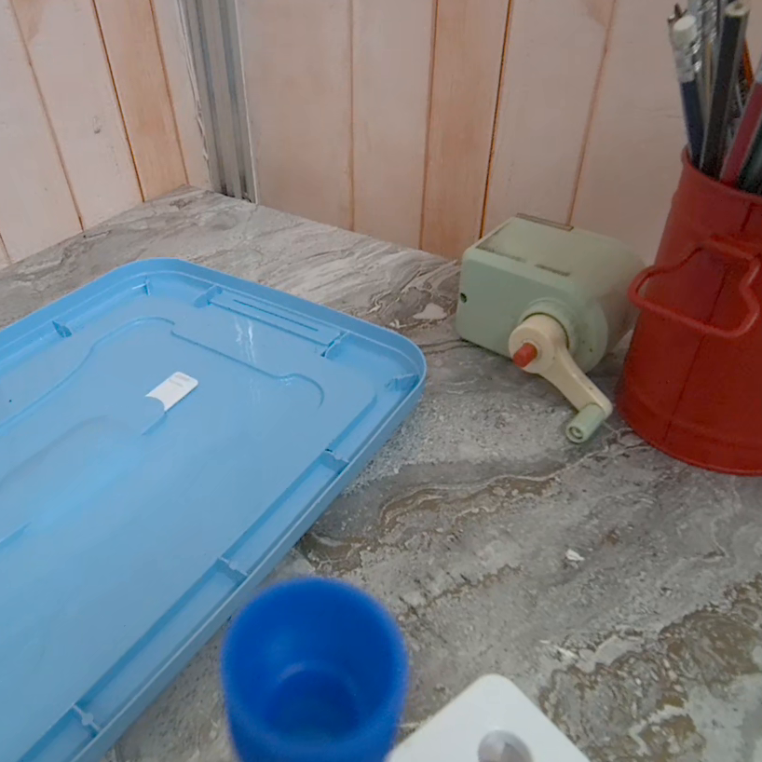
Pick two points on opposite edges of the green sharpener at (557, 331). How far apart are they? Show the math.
Actual span ≈ 8.8 cm
Edge pixels: (457, 309), (615, 344)
Span in the image = √((615 - 457)² + (344 - 309)²) = 162 px
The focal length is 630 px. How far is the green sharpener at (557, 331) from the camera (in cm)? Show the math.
Distance from the camera = focal length · actual span / span in the image = 630 · 8.8 / 162 = 34.2 cm
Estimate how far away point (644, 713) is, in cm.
21.5
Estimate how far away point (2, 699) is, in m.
0.230
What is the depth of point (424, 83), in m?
0.479
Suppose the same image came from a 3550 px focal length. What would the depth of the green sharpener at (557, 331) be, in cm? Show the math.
Distance from the camera = focal length · actual span / span in the image = 3550 · 8.8 / 162 = 192.8 cm
